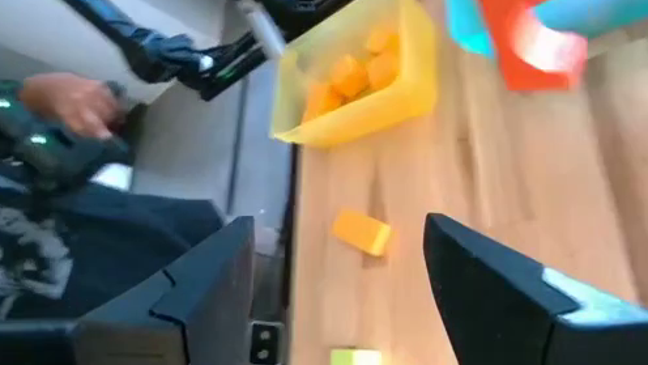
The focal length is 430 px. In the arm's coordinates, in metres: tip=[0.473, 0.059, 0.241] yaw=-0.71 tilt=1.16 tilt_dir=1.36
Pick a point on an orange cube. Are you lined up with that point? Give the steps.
Orange cube: at (349, 75)
Spot straight below the gripper: (631, 343)
Offset right in the image: about -0.158 m
Offset up in the image: about 0.298 m
Image right, in the arm's axes = (cos(yaw), sin(yaw)) = (cos(-0.71), sin(-0.71)) = (0.758, -0.652)
Image up, in the arm's axes = (-sin(yaw), cos(yaw)) = (0.652, 0.758)
Move = offset right * image right + offset up * image up = -0.158 * (0.758, -0.652) + 0.298 * (0.652, 0.758) = (0.075, 0.329) m
New position = tip + move = (0.473, 0.059) + (0.075, 0.329) = (0.548, 0.388) m
Distance to move = sqrt(0.075^2 + 0.329^2) = 0.337 m
Lined up (within 0.02 m)? 0.337 >= 0.02, so no
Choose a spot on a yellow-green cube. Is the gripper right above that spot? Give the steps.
Yellow-green cube: at (354, 363)
Spot straight below the gripper: (631, 343)
Offset right in the image: about -0.191 m
Offset up in the image: about 0.006 m (as if seen from straight overhead; perspective puts the point's pixel below the landing spot)
Image right, in the arm's axes = (cos(yaw), sin(yaw)) = (cos(-0.71), sin(-0.71)) = (0.758, -0.652)
Image up, in the arm's axes = (-sin(yaw), cos(yaw)) = (0.652, 0.758)
Move = offset right * image right + offset up * image up = -0.191 * (0.758, -0.652) + 0.006 * (0.652, 0.758) = (-0.141, 0.129) m
New position = tip + move = (0.473, 0.059) + (-0.141, 0.129) = (0.332, 0.188) m
Distance to move = sqrt((-0.141)^2 + 0.129^2) = 0.191 m
Lined up (within 0.02 m)? 0.191 >= 0.02, so no
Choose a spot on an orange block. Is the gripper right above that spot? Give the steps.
Orange block: at (361, 230)
Spot straight below the gripper: (631, 343)
Offset right in the image: about -0.180 m
Offset up in the image: about 0.124 m
Image right, in the arm's axes = (cos(yaw), sin(yaw)) = (cos(-0.71), sin(-0.71)) = (0.758, -0.652)
Image up, in the arm's axes = (-sin(yaw), cos(yaw)) = (0.652, 0.758)
Move = offset right * image right + offset up * image up = -0.180 * (0.758, -0.652) + 0.124 * (0.652, 0.758) = (-0.056, 0.211) m
New position = tip + move = (0.473, 0.059) + (-0.056, 0.211) = (0.417, 0.270) m
Distance to move = sqrt((-0.056)^2 + 0.211^2) = 0.218 m
Lined up (within 0.02 m)? 0.218 >= 0.02, so no
